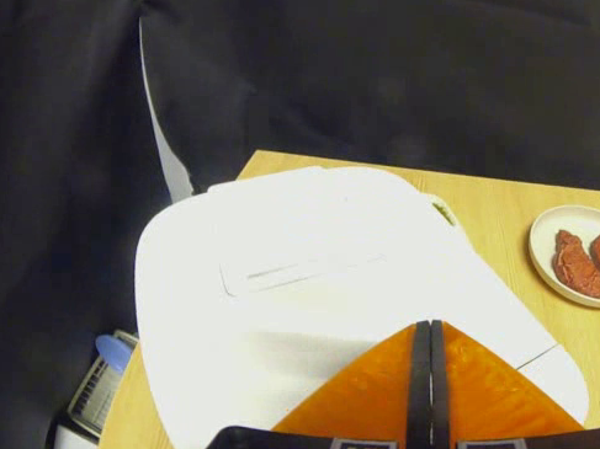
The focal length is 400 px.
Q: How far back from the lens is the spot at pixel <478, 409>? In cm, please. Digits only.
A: 9.0
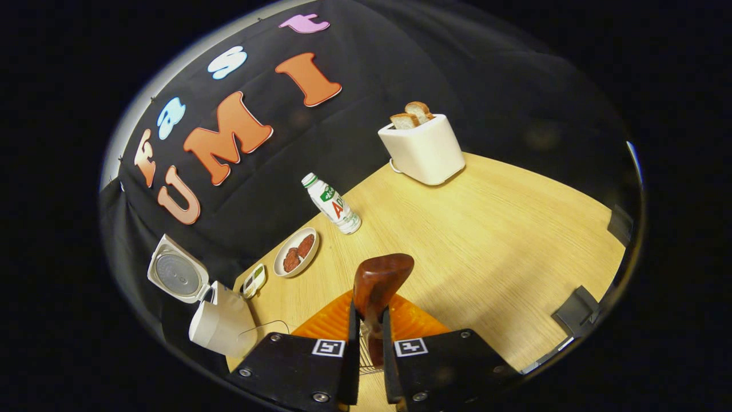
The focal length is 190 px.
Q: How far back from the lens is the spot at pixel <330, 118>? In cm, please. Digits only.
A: 61.8
